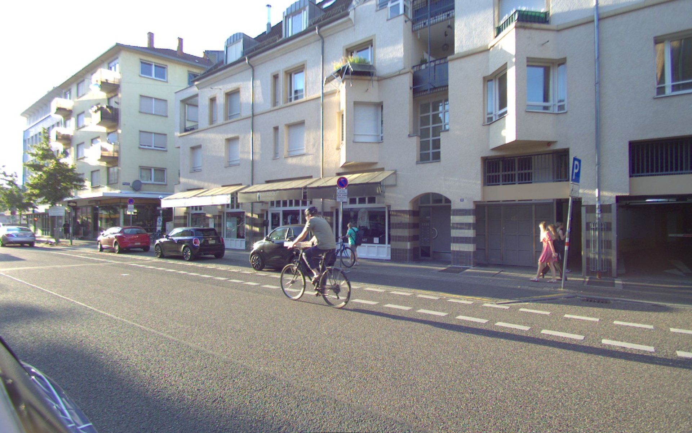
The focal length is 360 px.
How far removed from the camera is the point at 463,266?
12766 mm

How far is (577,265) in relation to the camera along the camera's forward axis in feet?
42.0

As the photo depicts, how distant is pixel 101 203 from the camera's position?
32934 mm

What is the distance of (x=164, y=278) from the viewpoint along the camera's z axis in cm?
1015

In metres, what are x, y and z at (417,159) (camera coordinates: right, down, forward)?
(2.98, -2.12, 14.00)

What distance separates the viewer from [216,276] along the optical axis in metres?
10.8

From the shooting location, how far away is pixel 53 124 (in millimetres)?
42353

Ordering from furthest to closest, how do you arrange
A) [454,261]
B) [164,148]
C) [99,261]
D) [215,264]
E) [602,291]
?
[164,148] → [99,261] → [215,264] → [454,261] → [602,291]

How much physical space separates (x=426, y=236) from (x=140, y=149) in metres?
27.7

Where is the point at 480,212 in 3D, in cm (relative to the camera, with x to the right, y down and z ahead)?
(540, -9, 1383)

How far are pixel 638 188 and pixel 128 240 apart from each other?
22.0 metres

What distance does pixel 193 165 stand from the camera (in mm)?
24165

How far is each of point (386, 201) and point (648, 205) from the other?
16483 mm

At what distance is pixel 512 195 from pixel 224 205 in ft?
53.0

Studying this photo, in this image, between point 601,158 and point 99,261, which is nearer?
point 601,158

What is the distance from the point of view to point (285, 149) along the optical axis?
18.6 m

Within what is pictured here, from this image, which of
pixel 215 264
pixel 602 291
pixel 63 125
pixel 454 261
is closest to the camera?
pixel 602 291

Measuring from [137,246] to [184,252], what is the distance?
630 centimetres

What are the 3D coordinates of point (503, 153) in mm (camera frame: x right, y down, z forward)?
(5449, -2007, 12047)

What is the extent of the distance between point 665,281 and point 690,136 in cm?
446

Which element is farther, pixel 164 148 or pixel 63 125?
pixel 63 125

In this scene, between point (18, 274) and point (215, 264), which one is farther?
point (215, 264)

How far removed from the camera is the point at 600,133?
10.3 m
